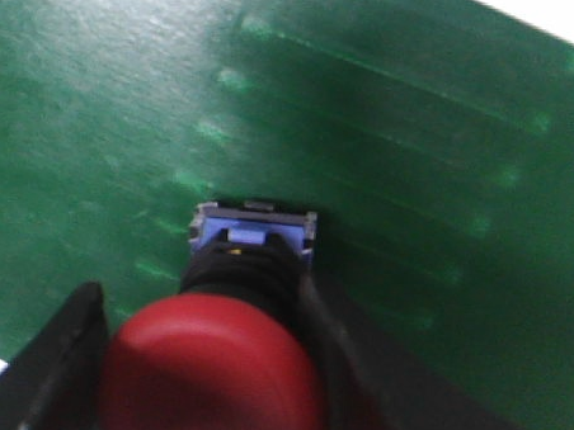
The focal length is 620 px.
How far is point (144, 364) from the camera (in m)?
0.09
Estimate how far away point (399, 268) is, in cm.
16.7
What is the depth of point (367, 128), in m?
0.16
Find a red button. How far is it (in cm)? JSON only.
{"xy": [210, 391], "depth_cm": 8.9}
